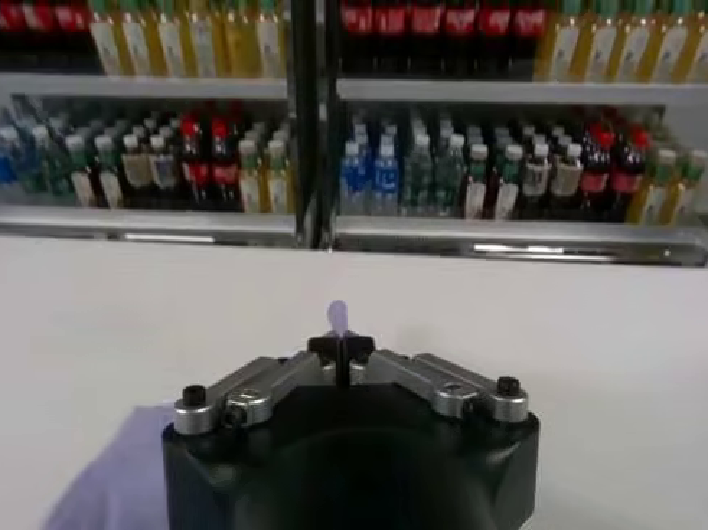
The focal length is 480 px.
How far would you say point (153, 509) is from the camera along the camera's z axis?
0.19m

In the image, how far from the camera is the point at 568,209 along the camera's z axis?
1173mm

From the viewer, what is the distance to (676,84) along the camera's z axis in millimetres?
1012

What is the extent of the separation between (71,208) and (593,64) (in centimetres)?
127.4

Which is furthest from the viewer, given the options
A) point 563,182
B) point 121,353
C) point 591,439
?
point 563,182

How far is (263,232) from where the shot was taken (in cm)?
115.6

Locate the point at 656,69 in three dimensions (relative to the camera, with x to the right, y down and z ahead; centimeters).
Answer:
(63.9, -41.2, 100.7)

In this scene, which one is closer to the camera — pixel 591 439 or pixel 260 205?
pixel 591 439

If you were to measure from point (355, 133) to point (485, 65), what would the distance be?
1.141 ft

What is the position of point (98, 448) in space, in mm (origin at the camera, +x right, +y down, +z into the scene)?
(-116, 83, 214)

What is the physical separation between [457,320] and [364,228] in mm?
873

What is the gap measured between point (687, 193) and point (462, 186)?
20.78 inches

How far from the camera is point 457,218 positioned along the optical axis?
1200 millimetres

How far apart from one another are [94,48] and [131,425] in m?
1.12

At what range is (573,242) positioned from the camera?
112.5cm

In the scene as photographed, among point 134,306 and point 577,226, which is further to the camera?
point 577,226

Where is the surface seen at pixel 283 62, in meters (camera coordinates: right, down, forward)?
(-0.154, -0.439, 1.040)

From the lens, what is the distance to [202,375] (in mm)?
250

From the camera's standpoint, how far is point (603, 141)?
109.2 centimetres

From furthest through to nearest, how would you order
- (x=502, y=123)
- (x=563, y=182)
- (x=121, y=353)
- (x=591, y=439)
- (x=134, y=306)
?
(x=502, y=123)
(x=563, y=182)
(x=134, y=306)
(x=121, y=353)
(x=591, y=439)

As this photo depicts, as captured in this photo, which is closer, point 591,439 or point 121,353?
point 591,439

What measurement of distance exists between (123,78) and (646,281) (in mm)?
1106

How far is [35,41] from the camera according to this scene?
1057 millimetres
